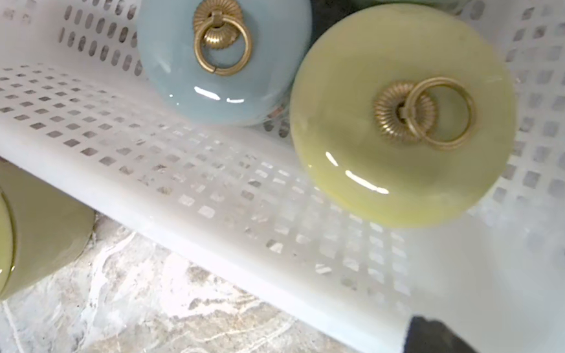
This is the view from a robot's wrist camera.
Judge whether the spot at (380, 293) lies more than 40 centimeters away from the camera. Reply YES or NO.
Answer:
NO
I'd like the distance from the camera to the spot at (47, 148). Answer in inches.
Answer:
Close to 7.1 inches.
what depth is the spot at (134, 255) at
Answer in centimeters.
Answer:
It's about 29.3 centimeters away.
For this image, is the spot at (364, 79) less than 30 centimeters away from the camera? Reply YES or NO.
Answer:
YES
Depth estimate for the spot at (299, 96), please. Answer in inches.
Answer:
The camera is 7.0 inches from the spot at (299, 96).
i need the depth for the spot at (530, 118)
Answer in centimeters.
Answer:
Roughly 21.3 centimeters from the viewpoint.
